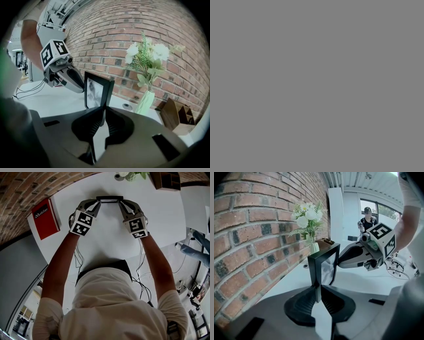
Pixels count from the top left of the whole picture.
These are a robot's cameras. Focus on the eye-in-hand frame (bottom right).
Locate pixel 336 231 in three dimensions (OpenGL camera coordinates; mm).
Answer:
(347, 502, -1039)

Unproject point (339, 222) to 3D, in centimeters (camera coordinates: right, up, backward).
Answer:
(40.6, 65.4, -94.8)

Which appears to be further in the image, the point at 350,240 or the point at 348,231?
the point at 348,231

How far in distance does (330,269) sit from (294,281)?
178 mm

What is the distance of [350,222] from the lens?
1323 millimetres

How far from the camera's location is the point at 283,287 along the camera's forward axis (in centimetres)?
18.4

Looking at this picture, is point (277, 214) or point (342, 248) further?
point (342, 248)

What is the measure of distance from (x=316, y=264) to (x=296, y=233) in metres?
0.286

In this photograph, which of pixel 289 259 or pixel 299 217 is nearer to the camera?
pixel 299 217

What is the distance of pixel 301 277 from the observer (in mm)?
239

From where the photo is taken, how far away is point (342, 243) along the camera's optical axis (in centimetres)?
109.6

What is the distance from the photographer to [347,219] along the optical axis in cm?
130.9

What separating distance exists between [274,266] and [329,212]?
1442mm

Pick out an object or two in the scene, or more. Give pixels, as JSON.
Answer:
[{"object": "red brick wall", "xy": [244, 229]}]

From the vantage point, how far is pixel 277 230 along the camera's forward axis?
0.609ft

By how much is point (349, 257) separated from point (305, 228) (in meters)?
0.185

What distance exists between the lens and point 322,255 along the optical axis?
10.3 cm

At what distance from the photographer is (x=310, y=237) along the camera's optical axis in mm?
270
